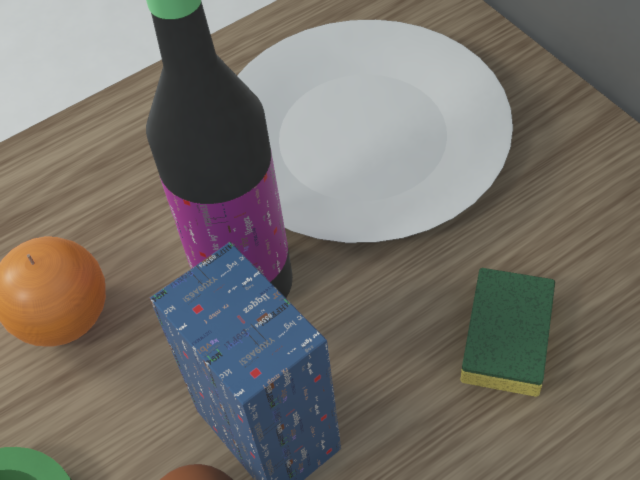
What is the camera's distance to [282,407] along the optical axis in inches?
21.18

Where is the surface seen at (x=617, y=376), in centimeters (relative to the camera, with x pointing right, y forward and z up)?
(21.5, 66.7, -9.8)

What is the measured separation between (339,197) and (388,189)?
1.64 inches

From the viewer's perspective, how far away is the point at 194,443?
660 mm

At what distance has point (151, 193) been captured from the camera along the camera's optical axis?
79.5 centimetres

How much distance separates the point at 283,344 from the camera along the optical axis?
52.0 centimetres

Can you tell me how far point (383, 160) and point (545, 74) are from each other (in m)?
0.180

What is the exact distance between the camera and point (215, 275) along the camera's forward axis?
0.550 metres

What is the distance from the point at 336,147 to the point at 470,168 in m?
0.118

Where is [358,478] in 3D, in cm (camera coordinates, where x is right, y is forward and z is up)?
(2.7, 63.7, -16.4)

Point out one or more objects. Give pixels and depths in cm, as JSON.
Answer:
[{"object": "sponge", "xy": [508, 332], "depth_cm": 66.5}]

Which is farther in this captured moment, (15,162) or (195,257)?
(15,162)

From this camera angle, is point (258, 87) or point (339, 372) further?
point (258, 87)

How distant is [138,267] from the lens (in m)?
0.752

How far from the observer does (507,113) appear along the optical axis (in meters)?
0.790

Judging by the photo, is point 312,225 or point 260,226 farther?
point 312,225

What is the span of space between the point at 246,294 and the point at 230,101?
116 mm

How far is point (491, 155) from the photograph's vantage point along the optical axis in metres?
0.770
